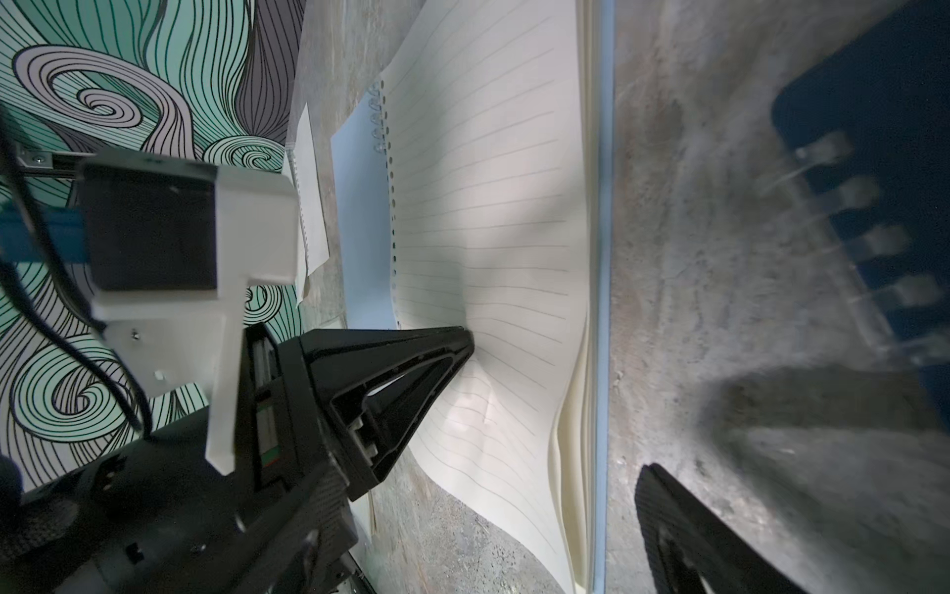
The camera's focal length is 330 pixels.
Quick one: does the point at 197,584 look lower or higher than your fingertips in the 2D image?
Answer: lower
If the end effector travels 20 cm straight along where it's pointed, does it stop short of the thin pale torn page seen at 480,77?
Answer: no
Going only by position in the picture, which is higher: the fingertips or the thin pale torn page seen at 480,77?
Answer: the thin pale torn page seen at 480,77
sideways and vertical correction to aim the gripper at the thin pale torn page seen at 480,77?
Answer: left 0.2 cm, up 10.3 cm
